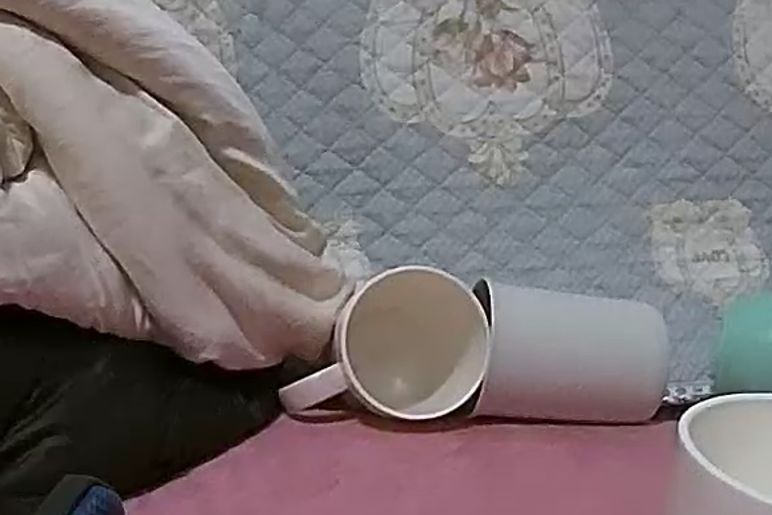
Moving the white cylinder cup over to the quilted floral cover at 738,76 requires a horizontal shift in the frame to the right.
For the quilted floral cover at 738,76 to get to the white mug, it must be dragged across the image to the left.
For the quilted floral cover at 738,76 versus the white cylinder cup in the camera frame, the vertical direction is up.
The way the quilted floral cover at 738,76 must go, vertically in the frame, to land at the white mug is down.
